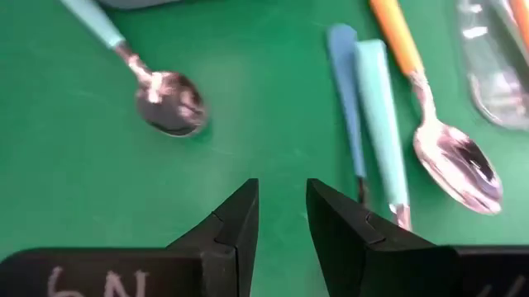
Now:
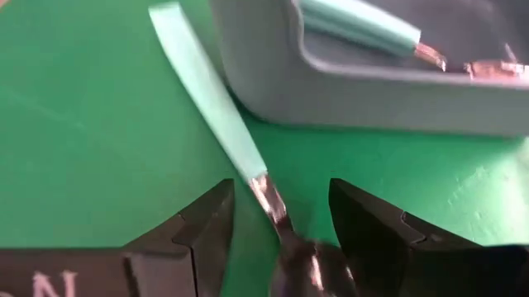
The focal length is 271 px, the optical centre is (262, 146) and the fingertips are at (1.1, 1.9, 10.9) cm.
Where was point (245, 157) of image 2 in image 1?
[104, 30]
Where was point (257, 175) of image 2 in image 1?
[118, 42]
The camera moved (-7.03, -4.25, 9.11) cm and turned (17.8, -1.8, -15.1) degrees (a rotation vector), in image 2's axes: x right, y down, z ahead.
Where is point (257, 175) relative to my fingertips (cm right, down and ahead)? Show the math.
Match in image 1: (118, 42)
Lens distortion: small
With the camera's turn undone = (118, 42) rotated by (-17.8, 1.8, 15.1) degrees = (158, 102)
Shift in x = 158 - 257 = -99 px
Pixels from centre = 158 - 262 = -104 px
Depth = (focal length * move right - pixels from centre * move ahead) / shift = (271 * (-7.03) - (-104) * 9.11) / (-99) = (-1905.13 - (-947.44)) / (-99) = -957.69 / (-99) = 9.7 cm
Right of the camera = (x - centre x) * depth / focal length = (257 - 262) * 9.7 / 271 = -0.2 cm
Down from the camera = (y - centre y) * depth / focal length = (175 - 146) * 9.7 / 271 = 1.0 cm
Offset = (right, down, depth) - fingertips = (-0.2, 1.0, 9.7) - (1.1, 1.9, 10.9) = (-1.3, -0.9, -1.2) cm
Between the fingers? maybe
